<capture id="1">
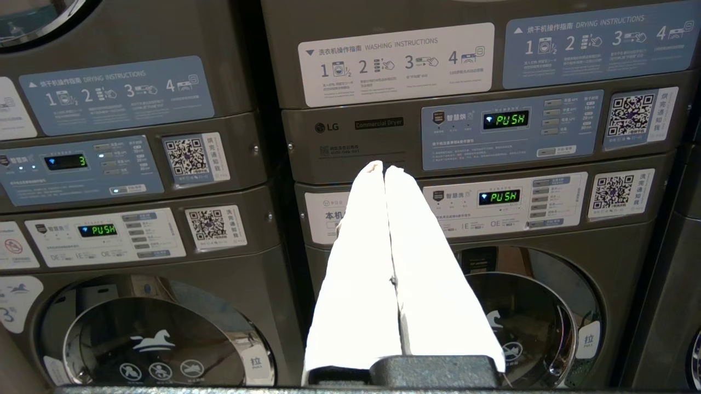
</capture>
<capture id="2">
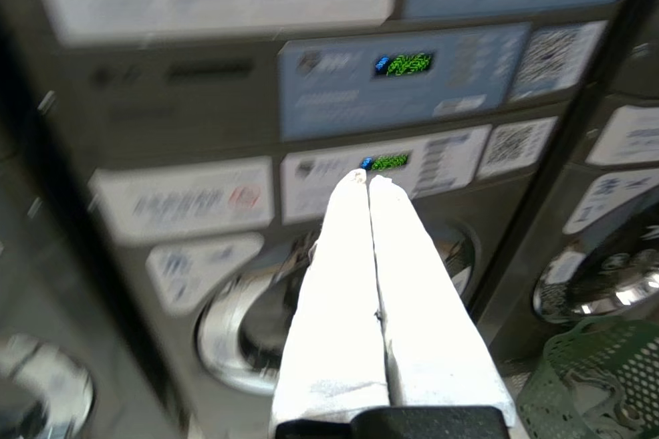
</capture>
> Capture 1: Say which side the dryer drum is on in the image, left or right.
left
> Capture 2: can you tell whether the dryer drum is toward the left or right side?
right
